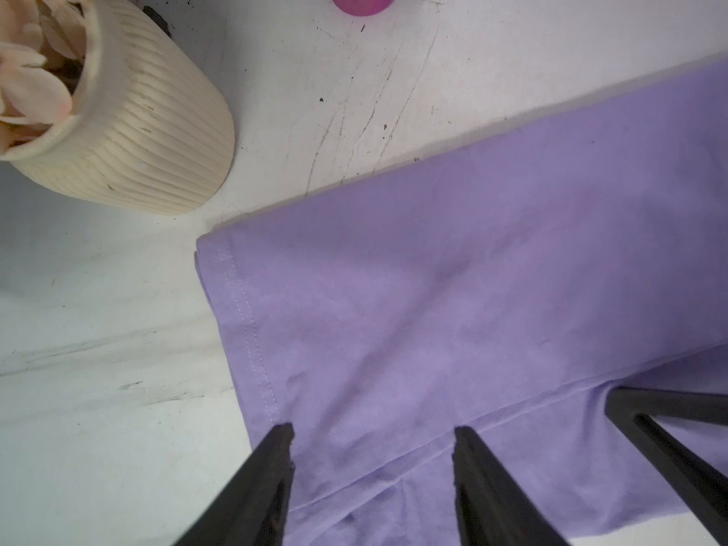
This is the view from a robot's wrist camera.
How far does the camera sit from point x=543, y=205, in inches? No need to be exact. 7
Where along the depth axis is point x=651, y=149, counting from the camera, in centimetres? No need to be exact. 18
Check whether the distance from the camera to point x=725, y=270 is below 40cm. yes
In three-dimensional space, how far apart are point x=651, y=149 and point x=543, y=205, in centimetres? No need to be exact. 7
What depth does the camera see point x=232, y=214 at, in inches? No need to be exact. 8
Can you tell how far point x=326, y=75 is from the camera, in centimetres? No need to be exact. 21
